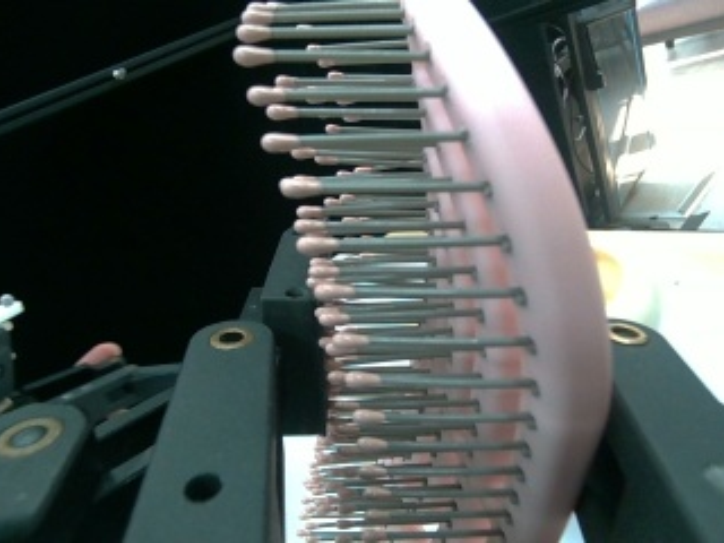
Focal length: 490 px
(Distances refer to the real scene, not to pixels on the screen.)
Between the spot at 272,207 and the spot at 668,213, how far is it? 4.5 feet.
camera to the spot at 668,213 distance pls 5.5 feet.
need distance the spot at 197,279 to the spot at 111,166 1.0 feet.
Between the spot at 111,166 and the spot at 243,136, what's closest to the camera? The spot at 111,166.
From where the camera sits, does the spot at 498,483 lie nearer than the spot at 272,207? Yes or no? Yes.
How far away does the spot at 197,279 sit from the point where this was shot? 4.0 feet.
distance from camera to the spot at 157,306? 3.8 feet.
